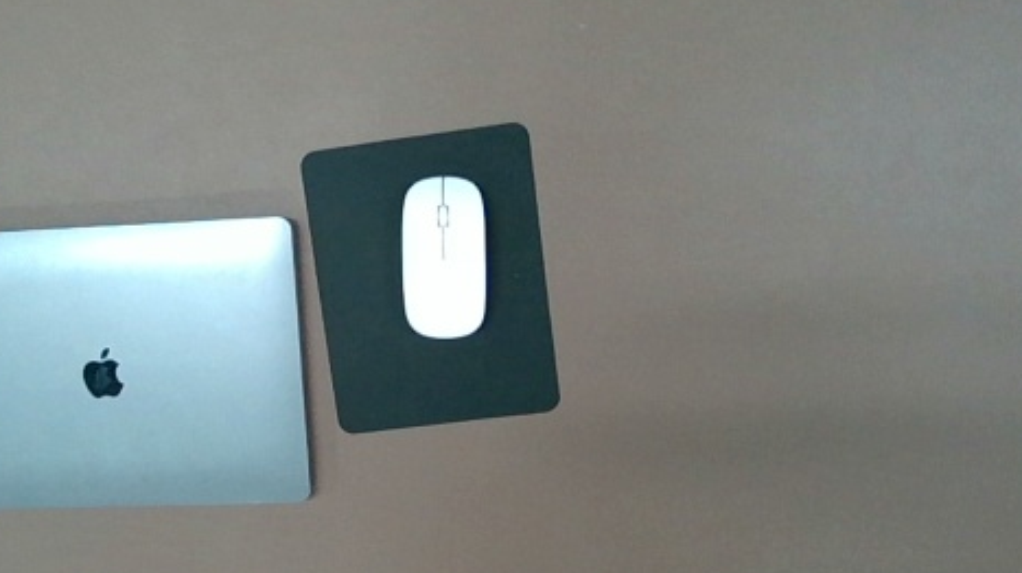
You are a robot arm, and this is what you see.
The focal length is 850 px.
the white mouse actual length = 4.5 inches
width across the white mouse = 2.2 inches
the white mouse observed depth = 23.3 inches
viewer distance to the silver laptop = 24.8 inches
